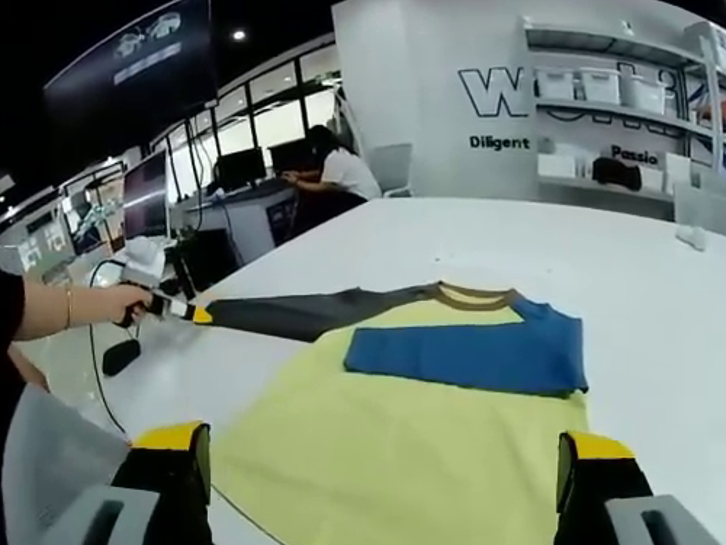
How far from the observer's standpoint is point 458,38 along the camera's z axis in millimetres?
2030

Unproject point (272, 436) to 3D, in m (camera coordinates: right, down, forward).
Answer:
(-0.096, 0.167, 0.273)

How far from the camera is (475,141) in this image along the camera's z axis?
2410mm

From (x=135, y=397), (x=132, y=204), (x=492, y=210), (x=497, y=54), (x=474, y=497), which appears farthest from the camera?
(x=497, y=54)

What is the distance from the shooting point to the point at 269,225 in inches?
88.65

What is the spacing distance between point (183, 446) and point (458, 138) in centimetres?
285.5

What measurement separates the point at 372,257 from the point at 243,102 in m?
4.543

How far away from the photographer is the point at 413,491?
20.0 centimetres

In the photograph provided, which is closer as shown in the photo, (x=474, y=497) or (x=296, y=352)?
(x=474, y=497)

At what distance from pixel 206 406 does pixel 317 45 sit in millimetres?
4026

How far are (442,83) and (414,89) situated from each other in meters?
0.279

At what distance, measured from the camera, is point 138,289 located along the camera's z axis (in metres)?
0.383

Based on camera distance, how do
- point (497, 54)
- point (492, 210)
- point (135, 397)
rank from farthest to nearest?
point (497, 54)
point (492, 210)
point (135, 397)

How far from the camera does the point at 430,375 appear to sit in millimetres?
319

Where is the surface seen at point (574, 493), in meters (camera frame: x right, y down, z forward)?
(0.061, 0.064, 0.055)

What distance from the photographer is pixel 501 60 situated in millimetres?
1958

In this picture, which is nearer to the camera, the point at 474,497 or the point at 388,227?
the point at 474,497

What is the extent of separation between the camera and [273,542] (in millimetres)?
165

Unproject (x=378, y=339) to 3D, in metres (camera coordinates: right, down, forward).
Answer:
(0.020, 0.088, 0.396)

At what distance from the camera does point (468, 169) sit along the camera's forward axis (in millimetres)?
2538

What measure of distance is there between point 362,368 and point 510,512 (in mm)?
230

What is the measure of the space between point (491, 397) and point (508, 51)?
9.242 feet

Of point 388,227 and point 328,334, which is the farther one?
point 388,227
